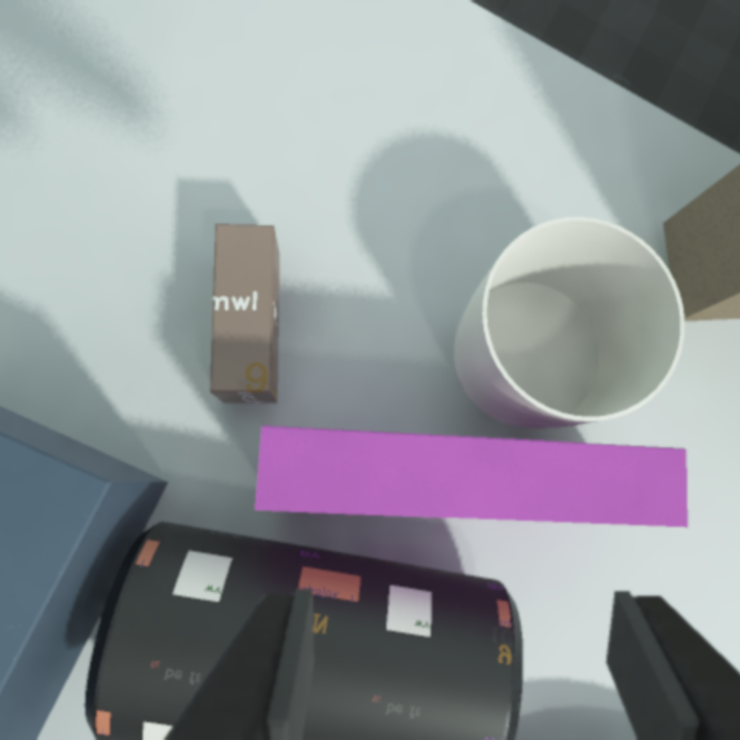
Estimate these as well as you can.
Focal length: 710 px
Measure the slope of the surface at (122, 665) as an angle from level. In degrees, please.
4°.

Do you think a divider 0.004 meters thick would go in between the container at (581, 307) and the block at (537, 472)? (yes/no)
Yes.

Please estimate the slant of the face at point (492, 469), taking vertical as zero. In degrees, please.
90°.

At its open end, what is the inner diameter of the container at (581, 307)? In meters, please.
0.063 meters.

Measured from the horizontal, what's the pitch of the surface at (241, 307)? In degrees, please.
0°.

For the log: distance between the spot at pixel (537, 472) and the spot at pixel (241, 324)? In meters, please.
0.111 meters.

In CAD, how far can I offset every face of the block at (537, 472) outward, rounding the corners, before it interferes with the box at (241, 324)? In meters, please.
0.014 meters.

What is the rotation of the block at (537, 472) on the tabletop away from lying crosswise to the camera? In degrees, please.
3°.

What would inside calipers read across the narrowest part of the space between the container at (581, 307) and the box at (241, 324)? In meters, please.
0.067 meters.

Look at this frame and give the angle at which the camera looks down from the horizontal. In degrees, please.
80°.

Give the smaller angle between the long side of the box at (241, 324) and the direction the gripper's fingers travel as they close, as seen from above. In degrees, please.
89°.

